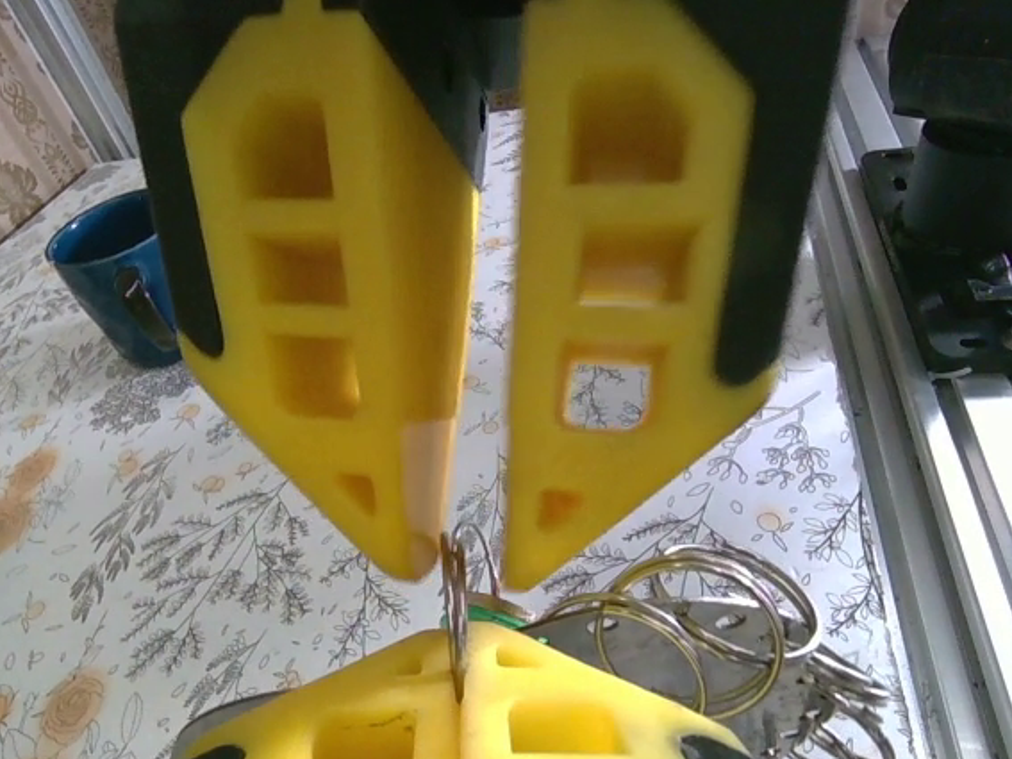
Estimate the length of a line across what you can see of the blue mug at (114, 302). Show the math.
Actual span ≈ 10.2 cm
Edge pixels: (93, 207), (127, 359)
Apparent span = √((127 - 93)² + (359 - 207)²) = 156 px
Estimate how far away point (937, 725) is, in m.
0.218
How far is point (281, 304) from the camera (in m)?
0.074
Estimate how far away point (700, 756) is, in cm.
6.0
